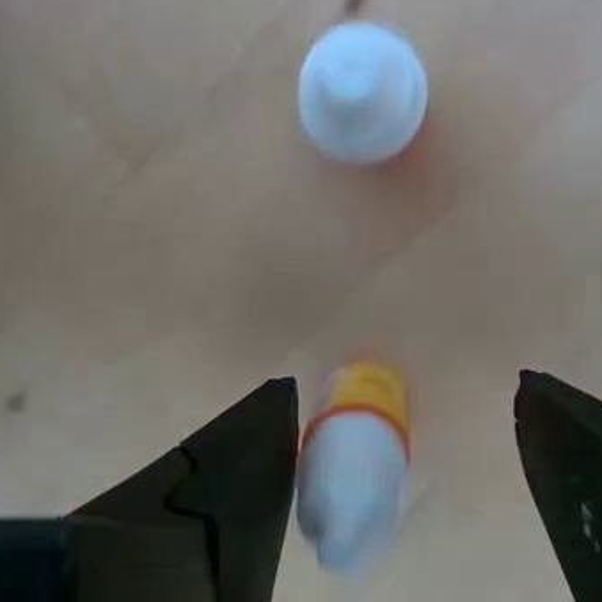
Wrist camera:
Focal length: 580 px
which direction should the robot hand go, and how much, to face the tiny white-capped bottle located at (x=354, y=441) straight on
Left: 0.9 cm, down: 0.2 cm
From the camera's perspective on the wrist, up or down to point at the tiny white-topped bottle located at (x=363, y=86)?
Up
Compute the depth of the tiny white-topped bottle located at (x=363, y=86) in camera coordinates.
Around 6.6 cm
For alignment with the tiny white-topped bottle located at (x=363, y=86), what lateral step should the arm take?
Left: 0.8 cm
